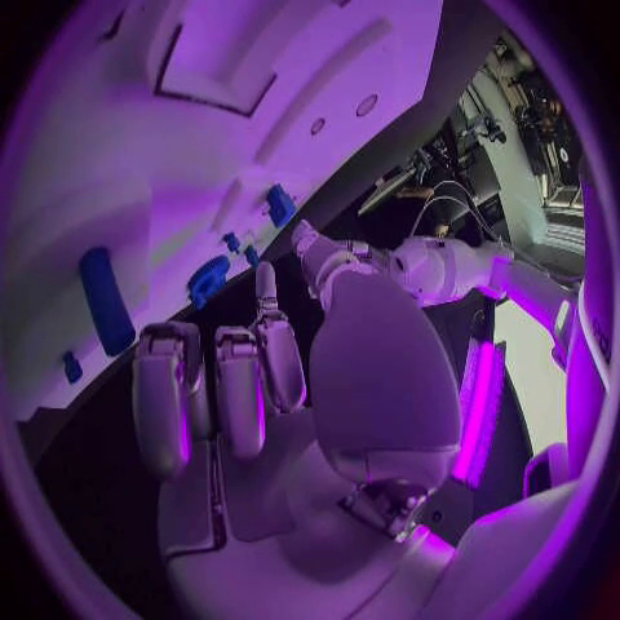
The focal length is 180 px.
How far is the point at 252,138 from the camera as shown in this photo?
3.37 inches

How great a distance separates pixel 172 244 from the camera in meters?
0.11

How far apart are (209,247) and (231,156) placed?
0.10 metres

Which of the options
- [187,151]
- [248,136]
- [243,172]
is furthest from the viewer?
[243,172]

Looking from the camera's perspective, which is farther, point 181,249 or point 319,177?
point 319,177

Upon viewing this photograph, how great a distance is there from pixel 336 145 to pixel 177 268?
0.607 feet

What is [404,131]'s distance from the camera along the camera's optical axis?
21.3 centimetres

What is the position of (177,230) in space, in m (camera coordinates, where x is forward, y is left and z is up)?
(0.101, 0.093, 0.046)

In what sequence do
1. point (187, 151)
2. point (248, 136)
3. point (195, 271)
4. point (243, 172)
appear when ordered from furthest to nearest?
point (195, 271) → point (243, 172) → point (248, 136) → point (187, 151)

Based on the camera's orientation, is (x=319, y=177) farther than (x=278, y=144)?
Yes

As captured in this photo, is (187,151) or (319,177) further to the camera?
(319,177)

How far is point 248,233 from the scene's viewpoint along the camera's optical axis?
0.687 ft

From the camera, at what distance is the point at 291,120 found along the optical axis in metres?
0.09

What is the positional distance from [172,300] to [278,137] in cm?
19.5

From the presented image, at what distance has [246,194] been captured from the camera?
0.12 meters

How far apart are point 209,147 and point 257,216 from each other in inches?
3.96

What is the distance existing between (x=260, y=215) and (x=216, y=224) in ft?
0.17

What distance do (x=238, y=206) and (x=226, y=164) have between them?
1.50 inches

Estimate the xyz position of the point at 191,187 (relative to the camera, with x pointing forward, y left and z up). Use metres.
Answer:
(0.083, 0.070, 0.060)

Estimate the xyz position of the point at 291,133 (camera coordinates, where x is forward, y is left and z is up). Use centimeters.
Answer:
(9.2, 1.0, 9.4)

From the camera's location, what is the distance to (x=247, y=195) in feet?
0.41

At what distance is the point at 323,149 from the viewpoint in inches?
5.35

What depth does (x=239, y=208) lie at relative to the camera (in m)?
0.13
